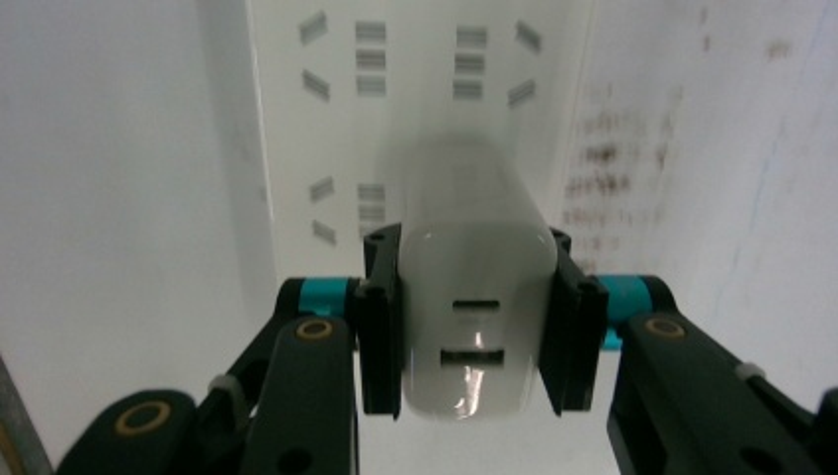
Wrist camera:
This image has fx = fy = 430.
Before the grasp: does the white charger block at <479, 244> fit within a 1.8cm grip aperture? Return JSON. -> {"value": false}
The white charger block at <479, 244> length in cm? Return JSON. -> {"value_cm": 6.9}
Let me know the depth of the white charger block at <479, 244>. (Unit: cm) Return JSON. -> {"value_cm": 7.9}
